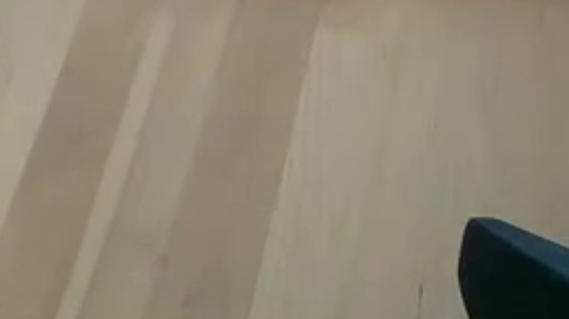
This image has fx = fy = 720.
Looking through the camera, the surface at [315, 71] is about 40.0 centimeters away.
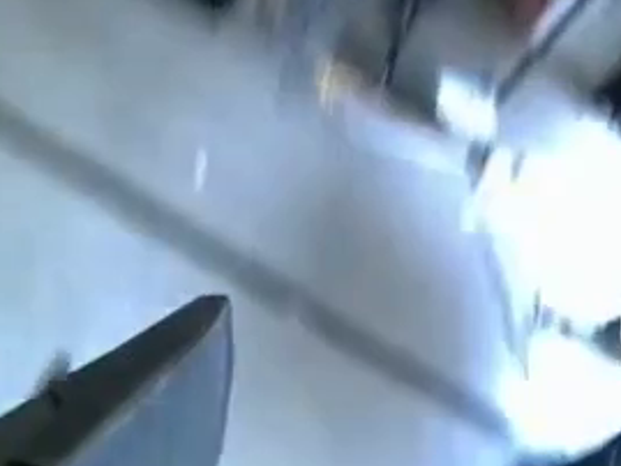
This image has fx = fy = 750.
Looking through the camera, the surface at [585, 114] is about 459.4 centimeters away.
